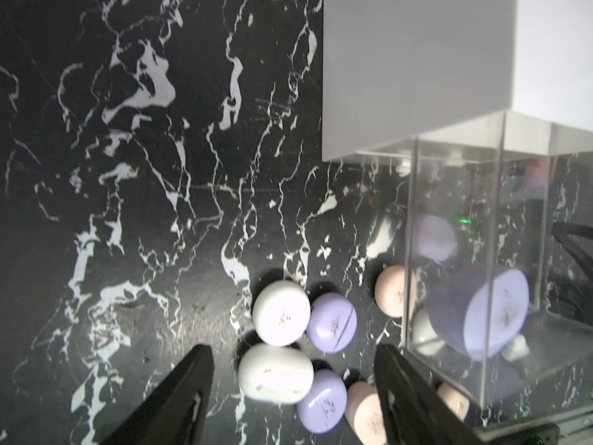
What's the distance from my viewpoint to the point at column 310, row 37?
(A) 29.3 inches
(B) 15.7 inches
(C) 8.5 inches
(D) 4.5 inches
(C) 8.5 inches

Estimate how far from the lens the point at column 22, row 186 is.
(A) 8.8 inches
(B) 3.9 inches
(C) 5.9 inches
(C) 5.9 inches

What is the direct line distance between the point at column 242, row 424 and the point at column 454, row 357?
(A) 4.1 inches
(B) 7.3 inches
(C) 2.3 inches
(B) 7.3 inches

